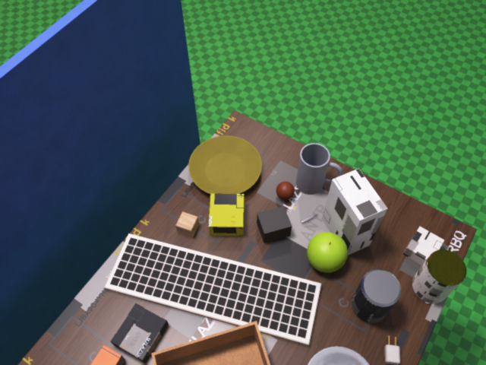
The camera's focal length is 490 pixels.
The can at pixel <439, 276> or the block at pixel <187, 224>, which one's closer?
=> can
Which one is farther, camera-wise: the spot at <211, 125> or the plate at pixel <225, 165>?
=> spot at <211, 125>
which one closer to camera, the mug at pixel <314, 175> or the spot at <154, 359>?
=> spot at <154, 359>
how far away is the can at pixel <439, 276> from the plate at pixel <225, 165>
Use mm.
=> 541
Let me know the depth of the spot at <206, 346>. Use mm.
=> 939
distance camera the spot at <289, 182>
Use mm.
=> 1169
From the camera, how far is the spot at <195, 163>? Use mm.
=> 1180
